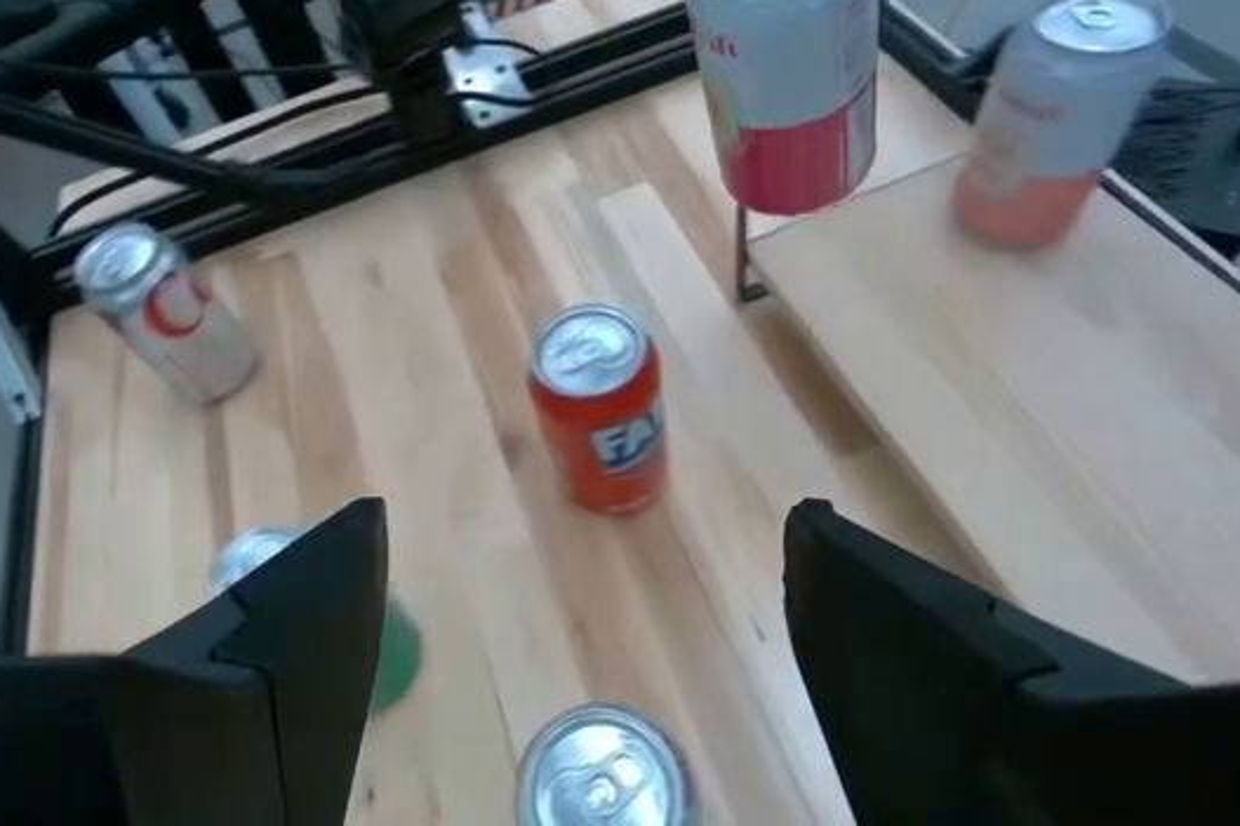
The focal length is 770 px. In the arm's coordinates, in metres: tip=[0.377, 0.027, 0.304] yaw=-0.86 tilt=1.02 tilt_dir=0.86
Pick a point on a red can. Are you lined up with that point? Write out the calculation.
Red can: pixel (594, 375)
Spot straight below the gripper: (683, 785)
Offset right in the image ≈ -0.019 m
Offset up in the image ≈ 0.172 m
Image right, in the arm's axes = (cos(yaw), sin(yaw)) = (cos(-0.86), sin(-0.86)) = (0.652, -0.758)
Image up, in the arm's axes = (-sin(yaw), cos(yaw)) = (0.758, 0.652)
Move = offset right × image right + offset up × image up = -0.019 × (0.652, -0.758) + 0.172 × (0.758, 0.652) = (0.118, 0.127) m
New position = tip + move = (0.377, 0.027) + (0.118, 0.127) = (0.495, 0.154) m
Length of the move = √(0.118² + 0.127²) = 0.173 m
Lined up (within 0.02 m)? 0.173 ≥ 0.02, so no
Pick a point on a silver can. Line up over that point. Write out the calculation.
Silver can: pixel (144, 288)
Spot straight below the gripper: (683, 785)
Offset right in the image ≈ -0.288 m
Offset up in the image ≈ 0.283 m
Image right, in the arm's axes = (cos(yaw), sin(yaw)) = (cos(-0.86), sin(-0.86)) = (0.652, -0.758)
Image up, in the arm's axes = (-sin(yaw), cos(yaw)) = (0.758, 0.652)
Move = offset right × image right + offset up × image up = -0.288 × (0.652, -0.758) + 0.283 × (0.758, 0.652) = (0.027, 0.403) m
New position = tip + move = (0.377, 0.027) + (0.027, 0.403) = (0.404, 0.430) m
Length of the move = √(0.027² + 0.403²) = 0.404 m
Lined up before moving (within 0.02 m)? 0.404 ≥ 0.02, so no
